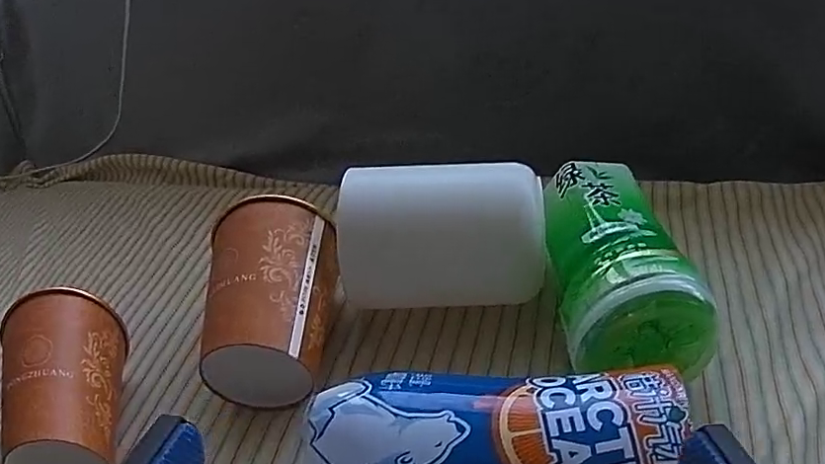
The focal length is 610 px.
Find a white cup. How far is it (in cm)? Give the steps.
Pixel: (423, 233)
Opposite edges: (337, 238), (544, 232)
Size in the image = sqrt((544 - 337)^2 + (238 - 232)^2) = 207 px
Real size: about 9.5 cm
Depth = focal length * real size / size in the image = 610 * 9.5 / 207 = 28.0 cm
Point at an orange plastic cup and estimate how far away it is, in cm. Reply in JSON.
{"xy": [66, 344], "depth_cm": 23.5}
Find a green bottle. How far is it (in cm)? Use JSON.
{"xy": [631, 299], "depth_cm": 22.1}
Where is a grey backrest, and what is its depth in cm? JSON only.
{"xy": [676, 32], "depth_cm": 37.4}
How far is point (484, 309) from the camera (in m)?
0.316
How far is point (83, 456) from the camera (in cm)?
21.1
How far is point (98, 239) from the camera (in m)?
0.410
